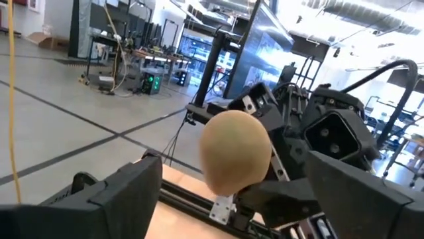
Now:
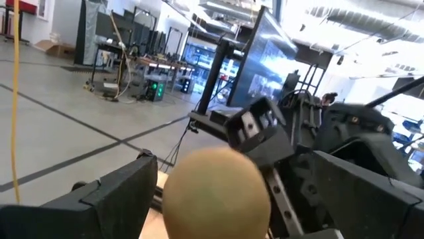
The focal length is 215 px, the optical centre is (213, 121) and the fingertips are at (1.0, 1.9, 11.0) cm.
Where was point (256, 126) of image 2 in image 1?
[254, 106]
